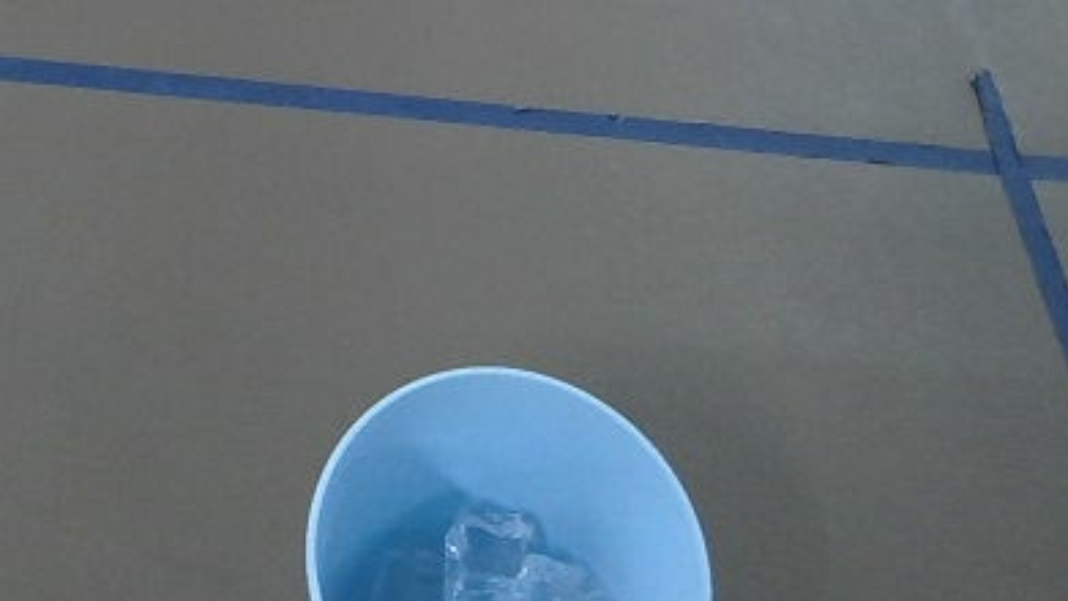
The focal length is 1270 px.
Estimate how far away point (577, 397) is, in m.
0.258
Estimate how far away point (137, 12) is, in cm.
42.1
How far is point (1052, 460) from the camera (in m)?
0.358
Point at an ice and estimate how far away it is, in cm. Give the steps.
Pixel: (493, 539)
Endpoints: (446, 557), (523, 557)
Apparent span = 523 - 446 = 77 px
True span ~ 1.7 cm
Distance = focal length * true span / apparent span = 1270 * 1.7 / 77 = 28.0 cm
